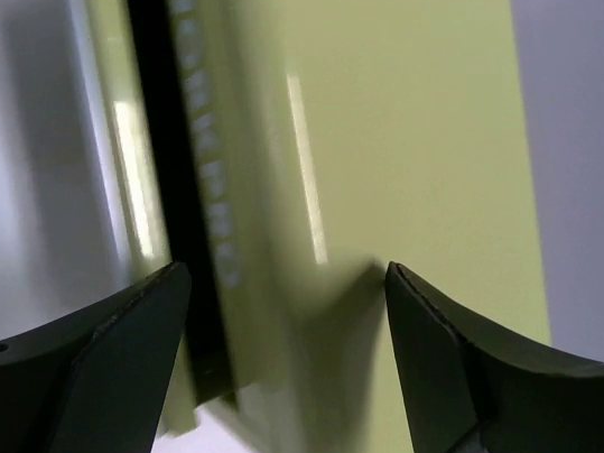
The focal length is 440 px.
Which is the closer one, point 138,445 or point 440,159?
point 138,445

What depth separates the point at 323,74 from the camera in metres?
0.14

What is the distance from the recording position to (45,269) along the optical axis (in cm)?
27.4

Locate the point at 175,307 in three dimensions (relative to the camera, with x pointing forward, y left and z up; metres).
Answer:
(0.135, 0.039, -0.025)

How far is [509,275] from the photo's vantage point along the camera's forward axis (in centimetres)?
19.2

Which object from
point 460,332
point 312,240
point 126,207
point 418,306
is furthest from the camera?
point 126,207

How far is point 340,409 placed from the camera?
0.469 feet

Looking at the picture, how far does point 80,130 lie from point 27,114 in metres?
0.03

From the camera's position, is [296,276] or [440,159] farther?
[440,159]

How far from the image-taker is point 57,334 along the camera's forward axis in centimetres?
8.5

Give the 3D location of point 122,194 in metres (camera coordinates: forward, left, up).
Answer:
(0.161, 0.066, 0.012)

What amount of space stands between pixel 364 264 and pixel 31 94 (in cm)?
24.4

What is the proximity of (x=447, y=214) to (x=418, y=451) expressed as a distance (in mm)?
91

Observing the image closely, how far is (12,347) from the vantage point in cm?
7.7

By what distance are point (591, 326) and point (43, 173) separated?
43.0 cm

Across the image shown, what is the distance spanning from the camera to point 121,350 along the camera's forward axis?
9.6 cm

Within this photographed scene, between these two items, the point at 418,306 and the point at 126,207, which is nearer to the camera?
the point at 418,306

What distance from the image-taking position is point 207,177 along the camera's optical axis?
0.17 metres

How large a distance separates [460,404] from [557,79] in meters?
0.37

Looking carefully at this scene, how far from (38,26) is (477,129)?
26.9cm

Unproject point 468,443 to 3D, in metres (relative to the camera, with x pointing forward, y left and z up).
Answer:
(0.076, -0.029, -0.038)

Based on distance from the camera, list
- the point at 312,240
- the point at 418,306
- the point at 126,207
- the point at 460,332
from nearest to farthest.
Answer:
the point at 460,332, the point at 418,306, the point at 312,240, the point at 126,207

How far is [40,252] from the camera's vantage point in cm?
27.3
